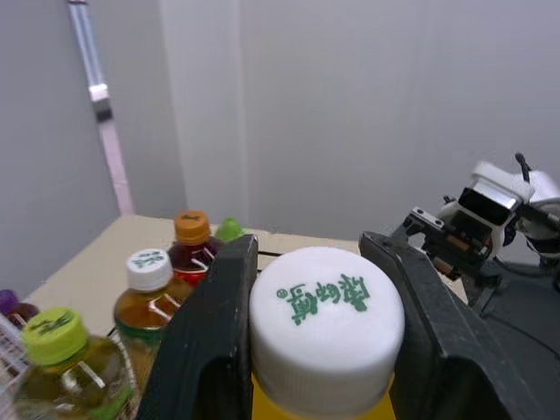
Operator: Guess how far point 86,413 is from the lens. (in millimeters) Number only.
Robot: 221
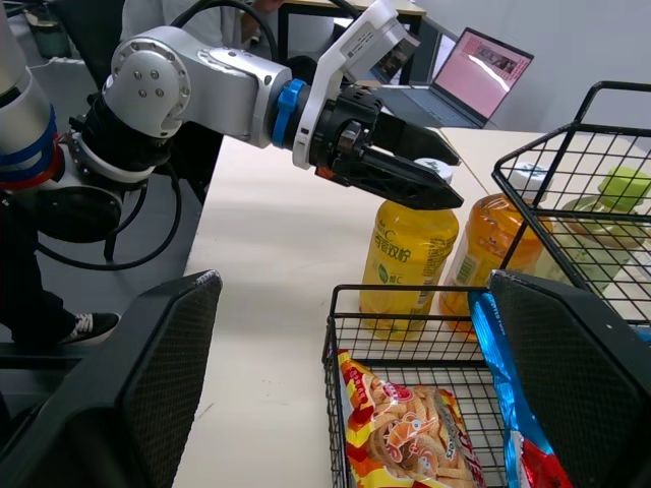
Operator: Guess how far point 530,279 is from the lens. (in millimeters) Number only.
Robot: 91
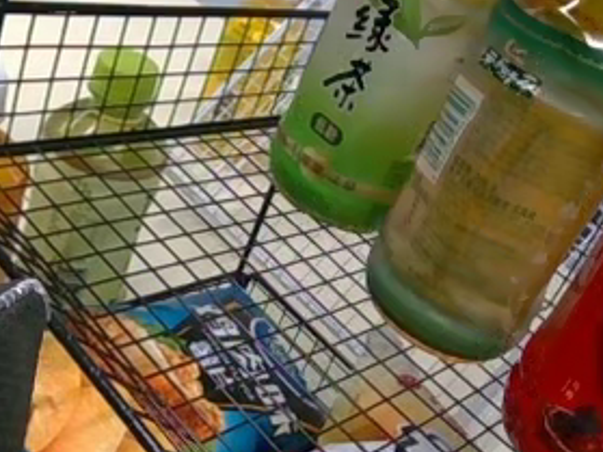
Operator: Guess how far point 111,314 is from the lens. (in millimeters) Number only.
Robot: 371
